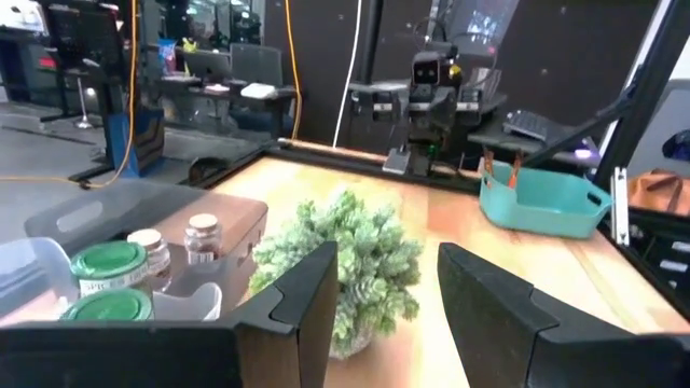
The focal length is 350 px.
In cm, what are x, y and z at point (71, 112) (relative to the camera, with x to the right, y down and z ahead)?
(-277.3, -85.1, 346.1)

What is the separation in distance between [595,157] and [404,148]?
0.50 metres

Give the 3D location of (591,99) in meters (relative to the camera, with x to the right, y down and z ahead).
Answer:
(1.908, -0.768, 2.711)

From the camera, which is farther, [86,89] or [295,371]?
[86,89]

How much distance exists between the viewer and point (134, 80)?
2128mm

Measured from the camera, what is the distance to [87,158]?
2785 mm

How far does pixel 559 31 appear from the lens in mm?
2552

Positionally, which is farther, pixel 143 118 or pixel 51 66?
pixel 143 118

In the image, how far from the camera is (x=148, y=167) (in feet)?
8.97

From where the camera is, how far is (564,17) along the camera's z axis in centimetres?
251.4

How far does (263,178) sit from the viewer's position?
2.293 feet

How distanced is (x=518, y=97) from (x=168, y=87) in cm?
254.4

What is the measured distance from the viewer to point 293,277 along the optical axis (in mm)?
79

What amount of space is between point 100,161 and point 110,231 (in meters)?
2.93

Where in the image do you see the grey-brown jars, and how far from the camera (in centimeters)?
[202,232], 38.5 centimeters

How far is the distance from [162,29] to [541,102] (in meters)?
3.50

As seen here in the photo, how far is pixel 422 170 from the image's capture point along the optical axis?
766mm

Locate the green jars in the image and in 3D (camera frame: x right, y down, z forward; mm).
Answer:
(108,265), at (-159, 45, 229)

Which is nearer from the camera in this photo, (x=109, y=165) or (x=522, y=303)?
(x=522, y=303)
